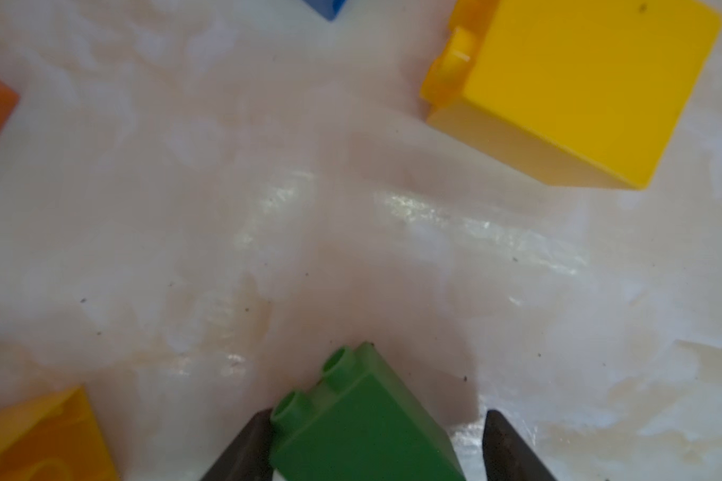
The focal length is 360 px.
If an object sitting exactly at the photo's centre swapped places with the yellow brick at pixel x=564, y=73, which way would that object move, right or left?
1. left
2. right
2.
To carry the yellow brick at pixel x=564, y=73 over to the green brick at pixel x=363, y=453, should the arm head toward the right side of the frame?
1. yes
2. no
2.
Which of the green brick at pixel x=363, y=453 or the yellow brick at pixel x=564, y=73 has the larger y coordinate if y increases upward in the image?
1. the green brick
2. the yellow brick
2.
